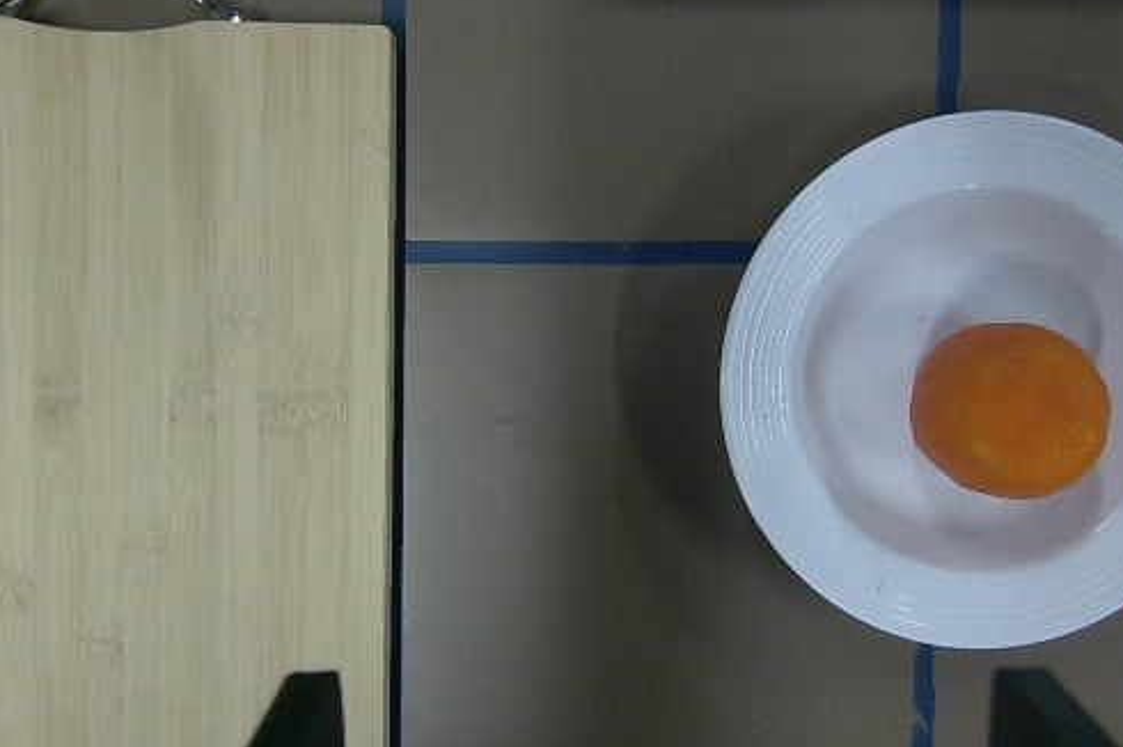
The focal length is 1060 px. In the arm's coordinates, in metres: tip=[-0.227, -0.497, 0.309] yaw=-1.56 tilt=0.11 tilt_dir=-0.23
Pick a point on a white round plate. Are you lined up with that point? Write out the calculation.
White round plate: pixel (959, 221)
Going straight down, the gripper lands at: (590, 442)
Gap right in the picture ≈ 0.157 m
Gap up in the picture ≈ 0.094 m
Picture right, in the arm's axes = (cos(yaw), sin(yaw)) = (cos(-1.56), sin(-1.56)) = (0.011, -1.000)
Picture up, in the arm's axes = (-sin(yaw), cos(yaw)) = (1.000, 0.011)
Move = gap right · picture right + gap up · picture up = 0.157 · (0.011, -1.000) + 0.094 · (1.000, 0.011) = (0.096, -0.156) m
New position = tip + move = (-0.227, -0.497) + (0.096, -0.156) = (-0.131, -0.653) m
Distance to move = √(0.096² + (-0.156)²) = 0.183 m
Lined up (within 0.02 m)? 0.183 ≥ 0.02, so no
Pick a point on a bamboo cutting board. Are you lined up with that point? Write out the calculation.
Bamboo cutting board: pixel (118, 244)
Going straight down, the gripper lands at: (590, 442)
Gap right in the picture ≈ -0.201 m
Gap up in the picture ≈ 0.090 m
Picture right, in the arm's axes = (cos(yaw), sin(yaw)) = (cos(-1.56), sin(-1.56)) = (0.011, -1.000)
Picture up, in the arm's axes = (-sin(yaw), cos(yaw)) = (1.000, 0.011)
Move = gap right · picture right + gap up · picture up = -0.201 · (0.011, -1.000) + 0.090 · (1.000, 0.011) = (0.088, 0.202) m
New position = tip + move = (-0.227, -0.497) + (0.088, 0.202) = (-0.139, -0.295) m
Distance to move = √(0.088² + 0.202²) = 0.220 m
Lined up (within 0.02 m)? 0.220 ≥ 0.02, so no
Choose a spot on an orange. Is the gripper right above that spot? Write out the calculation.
Orange: pixel (1009, 402)
Going straight down, the gripper lands at: (590, 442)
Gap right in the picture ≈ 0.156 m
Gap up in the picture ≈ 0.021 m
Picture right, in the arm's axes = (cos(yaw), sin(yaw)) = (cos(-1.56), sin(-1.56)) = (0.011, -1.000)
Picture up, in the arm's axes = (-sin(yaw), cos(yaw)) = (1.000, 0.011)
Move = gap right · picture right + gap up · picture up = 0.156 · (0.011, -1.000) + 0.021 · (1.000, 0.011) = (0.023, -0.156) m
New position = tip + move = (-0.227, -0.497) + (0.023, -0.156) = (-0.204, -0.653) m
Distance to move = √(0.023² + (-0.156)²) = 0.158 m
Lined up (within 0.02 m)? 0.158 ≥ 0.02, so no
